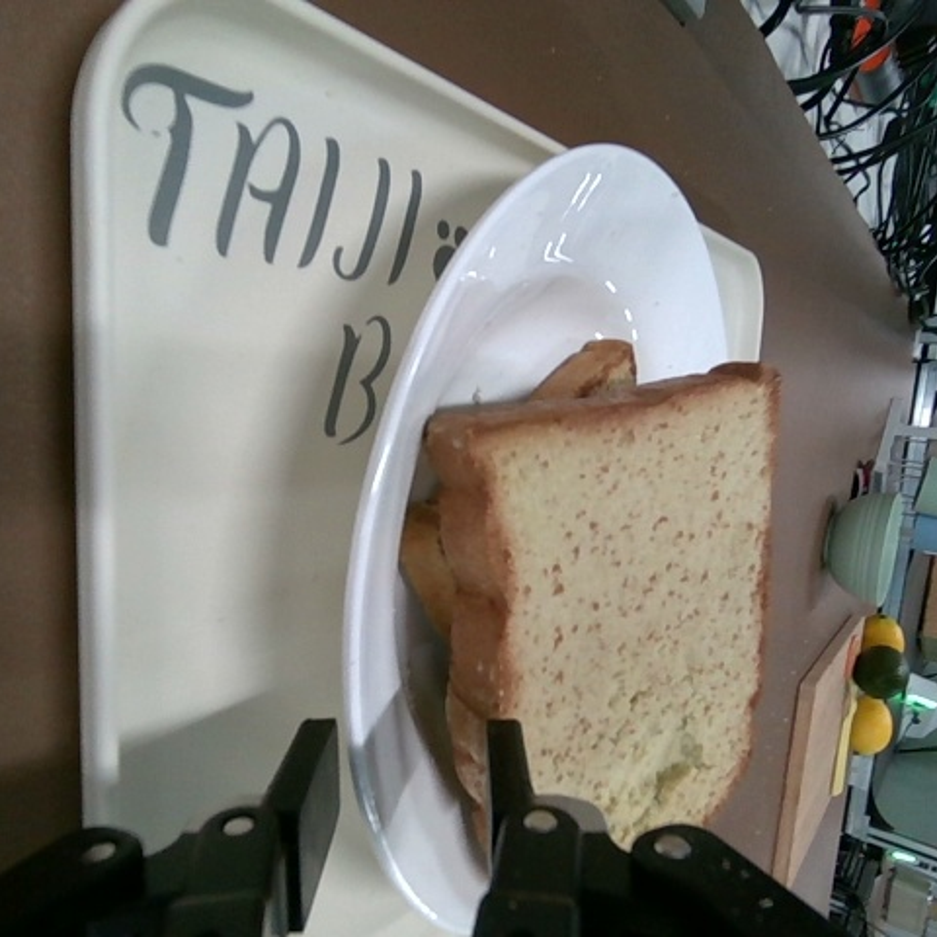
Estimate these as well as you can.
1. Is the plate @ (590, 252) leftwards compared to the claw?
no
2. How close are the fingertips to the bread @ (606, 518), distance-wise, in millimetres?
72 millimetres
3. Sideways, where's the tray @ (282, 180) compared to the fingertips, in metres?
left: 0.027 metres
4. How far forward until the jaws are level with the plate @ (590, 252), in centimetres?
6.8 centimetres
